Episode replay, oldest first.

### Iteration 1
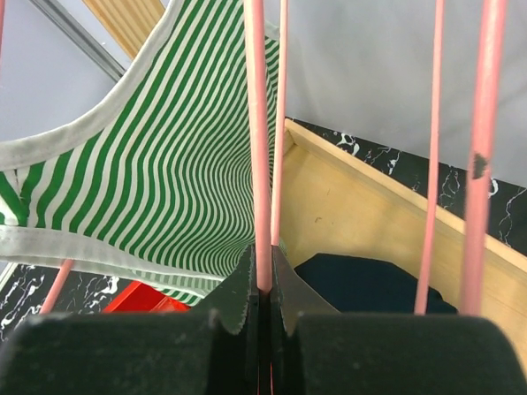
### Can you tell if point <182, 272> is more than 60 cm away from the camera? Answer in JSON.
{"estimate": false}

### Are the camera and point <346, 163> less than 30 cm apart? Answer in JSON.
{"estimate": false}

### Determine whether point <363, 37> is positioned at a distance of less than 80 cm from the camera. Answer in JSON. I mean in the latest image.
{"estimate": true}


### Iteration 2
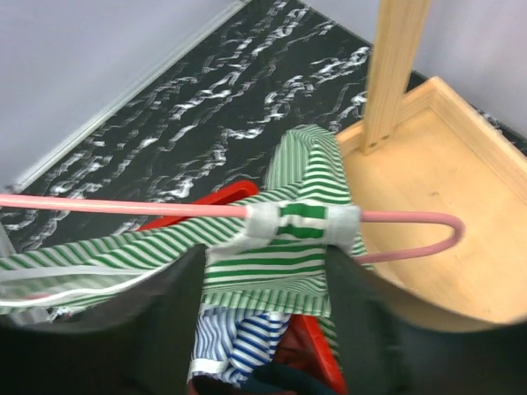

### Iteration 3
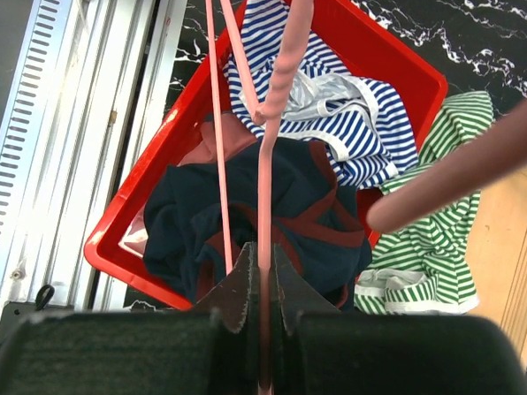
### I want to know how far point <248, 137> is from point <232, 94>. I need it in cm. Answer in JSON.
{"estimate_cm": 6.1}

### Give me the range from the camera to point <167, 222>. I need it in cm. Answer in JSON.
{"estimate_cm": 35.5}

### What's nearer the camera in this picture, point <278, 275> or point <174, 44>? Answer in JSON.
{"estimate": "point <278, 275>"}

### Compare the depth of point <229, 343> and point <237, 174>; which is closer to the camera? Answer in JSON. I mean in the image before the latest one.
{"estimate": "point <229, 343>"}


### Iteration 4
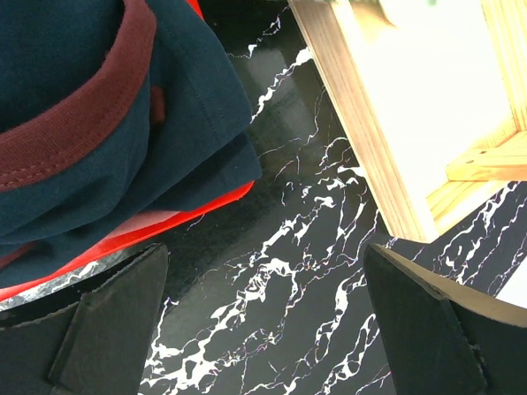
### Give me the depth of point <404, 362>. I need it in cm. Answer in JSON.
{"estimate_cm": 10.4}

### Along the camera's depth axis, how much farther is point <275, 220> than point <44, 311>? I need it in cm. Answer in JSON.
{"estimate_cm": 24.3}

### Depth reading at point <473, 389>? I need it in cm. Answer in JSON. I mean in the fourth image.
{"estimate_cm": 6.9}

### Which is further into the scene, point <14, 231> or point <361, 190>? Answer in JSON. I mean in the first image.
{"estimate": "point <361, 190>"}

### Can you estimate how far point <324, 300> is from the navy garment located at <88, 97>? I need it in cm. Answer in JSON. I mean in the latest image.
{"estimate_cm": 29.4}

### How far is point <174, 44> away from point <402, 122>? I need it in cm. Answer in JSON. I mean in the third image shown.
{"estimate_cm": 31.4}

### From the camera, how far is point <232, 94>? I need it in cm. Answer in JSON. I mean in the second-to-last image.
{"estimate_cm": 42.9}

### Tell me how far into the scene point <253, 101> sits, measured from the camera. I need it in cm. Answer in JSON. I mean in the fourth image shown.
{"estimate_cm": 30.6}

